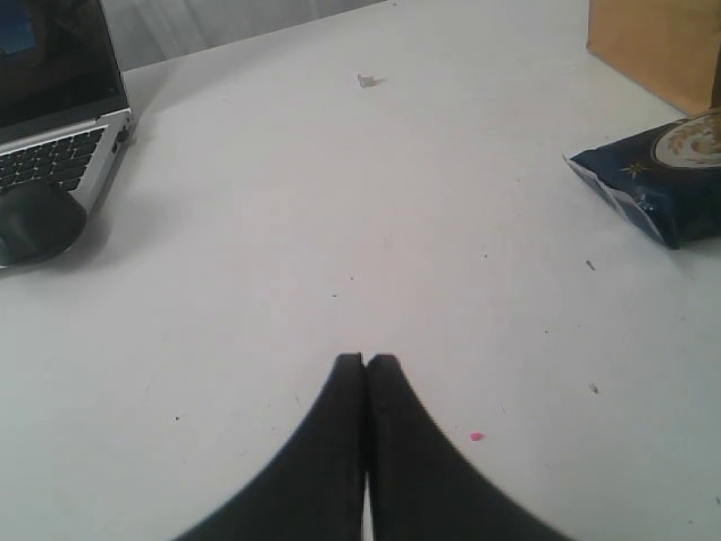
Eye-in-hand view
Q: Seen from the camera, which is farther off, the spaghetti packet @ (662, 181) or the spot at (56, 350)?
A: It would be the spot at (56, 350).
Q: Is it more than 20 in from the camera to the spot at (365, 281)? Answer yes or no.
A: no
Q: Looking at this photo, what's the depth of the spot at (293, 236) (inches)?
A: Roughly 15.3 in from the viewpoint.
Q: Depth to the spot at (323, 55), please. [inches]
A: I'd estimate 24.7 in.
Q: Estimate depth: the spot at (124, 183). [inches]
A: Roughly 20.1 in.
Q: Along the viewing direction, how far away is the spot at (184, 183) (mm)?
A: The spot at (184, 183) sits about 483 mm away.
